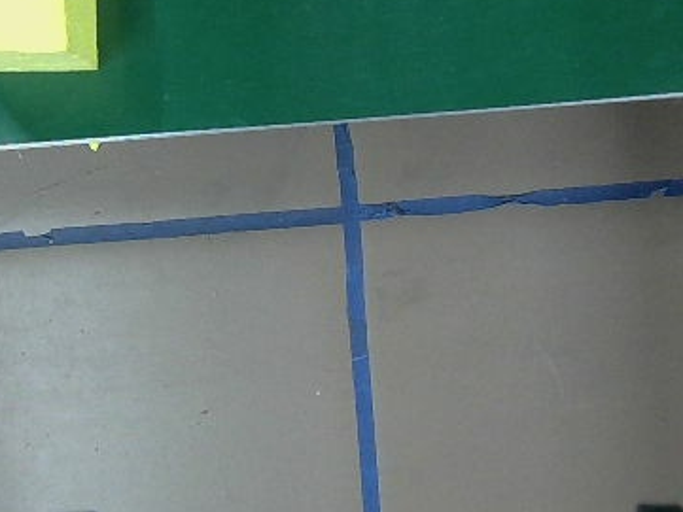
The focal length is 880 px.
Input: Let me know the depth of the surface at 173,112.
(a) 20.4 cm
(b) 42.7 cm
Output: b
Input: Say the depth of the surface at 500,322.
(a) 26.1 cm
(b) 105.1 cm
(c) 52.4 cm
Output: c
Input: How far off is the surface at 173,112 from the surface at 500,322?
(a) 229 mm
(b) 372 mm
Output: a
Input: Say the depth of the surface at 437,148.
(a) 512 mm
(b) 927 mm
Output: a
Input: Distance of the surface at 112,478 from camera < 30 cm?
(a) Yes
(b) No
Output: b
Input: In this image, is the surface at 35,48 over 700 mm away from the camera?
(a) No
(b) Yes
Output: a
